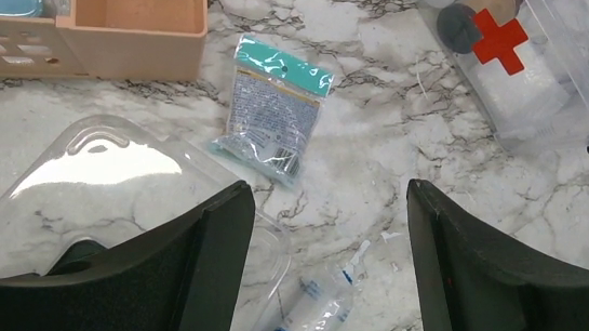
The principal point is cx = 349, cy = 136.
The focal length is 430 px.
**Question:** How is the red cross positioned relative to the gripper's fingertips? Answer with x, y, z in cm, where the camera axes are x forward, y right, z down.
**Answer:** (18.2, 12.4, -9.1)

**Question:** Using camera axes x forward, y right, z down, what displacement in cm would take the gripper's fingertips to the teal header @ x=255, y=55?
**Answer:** (16.0, -6.1, -7.7)

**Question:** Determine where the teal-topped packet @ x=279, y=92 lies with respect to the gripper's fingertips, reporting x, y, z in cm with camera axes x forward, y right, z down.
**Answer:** (16.2, -4.4, -5.1)

